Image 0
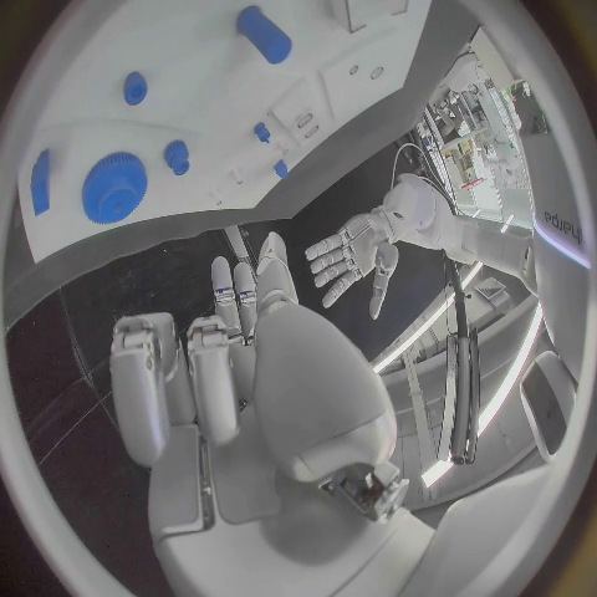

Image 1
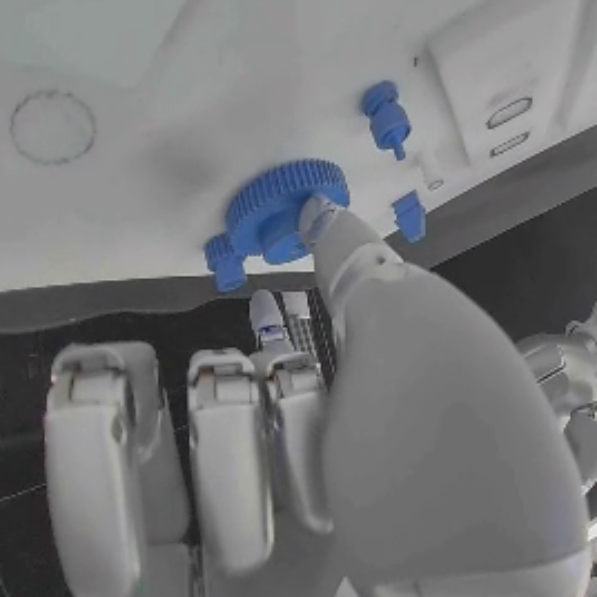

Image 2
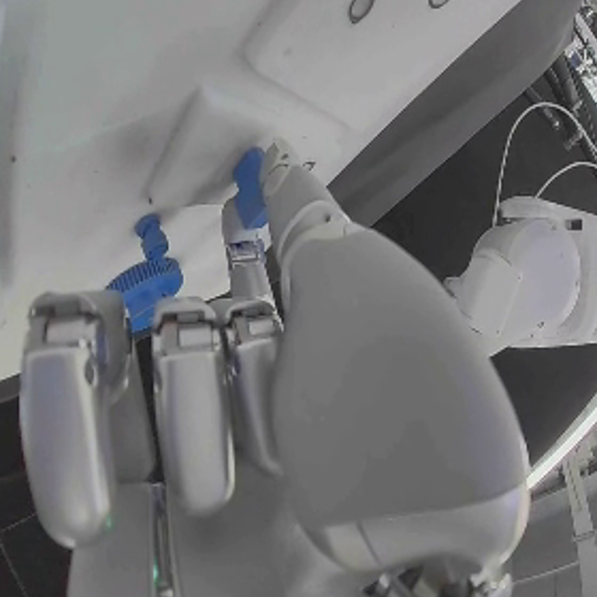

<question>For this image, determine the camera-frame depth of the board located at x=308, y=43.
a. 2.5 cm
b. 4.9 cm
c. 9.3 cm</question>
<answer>c. 9.3 cm</answer>
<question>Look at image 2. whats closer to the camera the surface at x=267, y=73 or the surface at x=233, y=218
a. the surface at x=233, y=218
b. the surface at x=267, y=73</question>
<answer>b. the surface at x=267, y=73</answer>
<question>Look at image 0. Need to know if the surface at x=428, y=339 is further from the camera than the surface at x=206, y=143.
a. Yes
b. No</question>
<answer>a. Yes</answer>
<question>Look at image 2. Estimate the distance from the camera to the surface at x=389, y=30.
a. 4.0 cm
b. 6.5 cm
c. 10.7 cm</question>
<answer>c. 10.7 cm</answer>
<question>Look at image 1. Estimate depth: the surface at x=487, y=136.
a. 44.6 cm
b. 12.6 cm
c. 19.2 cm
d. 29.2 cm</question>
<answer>b. 12.6 cm</answer>
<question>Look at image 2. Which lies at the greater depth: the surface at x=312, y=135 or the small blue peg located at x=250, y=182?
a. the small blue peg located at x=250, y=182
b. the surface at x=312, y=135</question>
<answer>b. the surface at x=312, y=135</answer>
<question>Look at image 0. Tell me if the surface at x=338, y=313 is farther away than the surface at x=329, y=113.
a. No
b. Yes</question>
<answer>b. Yes</answer>
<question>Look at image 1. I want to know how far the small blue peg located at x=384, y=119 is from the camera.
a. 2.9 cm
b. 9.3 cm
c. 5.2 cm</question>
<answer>b. 9.3 cm</answer>
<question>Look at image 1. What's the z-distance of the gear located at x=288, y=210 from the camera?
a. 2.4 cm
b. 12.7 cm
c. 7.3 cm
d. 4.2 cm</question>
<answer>b. 12.7 cm</answer>
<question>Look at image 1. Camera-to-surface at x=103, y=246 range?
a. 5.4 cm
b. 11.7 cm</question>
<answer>b. 11.7 cm</answer>
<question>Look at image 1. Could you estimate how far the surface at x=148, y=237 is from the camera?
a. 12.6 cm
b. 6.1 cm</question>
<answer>a. 12.6 cm</answer>
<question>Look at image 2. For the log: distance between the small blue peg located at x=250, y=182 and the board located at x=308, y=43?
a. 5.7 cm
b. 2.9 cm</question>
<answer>a. 5.7 cm</answer>
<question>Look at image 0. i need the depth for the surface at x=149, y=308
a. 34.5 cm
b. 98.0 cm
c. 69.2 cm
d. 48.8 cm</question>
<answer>d. 48.8 cm</answer>
